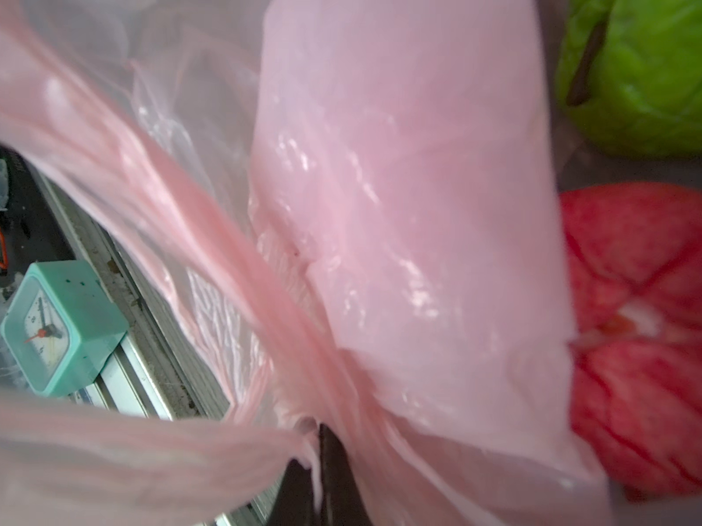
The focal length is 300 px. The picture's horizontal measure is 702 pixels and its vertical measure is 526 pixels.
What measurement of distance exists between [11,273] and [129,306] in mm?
128

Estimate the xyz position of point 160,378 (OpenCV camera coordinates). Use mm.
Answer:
(-123, 69, 179)

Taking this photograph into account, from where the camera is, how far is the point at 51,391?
168mm

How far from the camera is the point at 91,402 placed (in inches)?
7.69

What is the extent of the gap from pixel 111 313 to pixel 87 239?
57 mm

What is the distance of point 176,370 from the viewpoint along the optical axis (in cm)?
17.6

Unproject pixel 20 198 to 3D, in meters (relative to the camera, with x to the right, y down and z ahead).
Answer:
(-0.252, -0.046, 0.205)

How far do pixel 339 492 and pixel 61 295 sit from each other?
0.210 meters

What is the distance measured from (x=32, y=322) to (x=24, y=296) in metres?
0.017

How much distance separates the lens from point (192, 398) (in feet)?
0.566

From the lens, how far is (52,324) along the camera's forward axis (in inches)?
6.69

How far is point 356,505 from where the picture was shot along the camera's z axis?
61 mm

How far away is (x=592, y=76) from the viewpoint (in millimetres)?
83

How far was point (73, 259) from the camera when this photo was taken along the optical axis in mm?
198

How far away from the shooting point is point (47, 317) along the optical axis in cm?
17.1

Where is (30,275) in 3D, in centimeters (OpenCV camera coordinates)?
(-20.7, 0.7, 17.4)
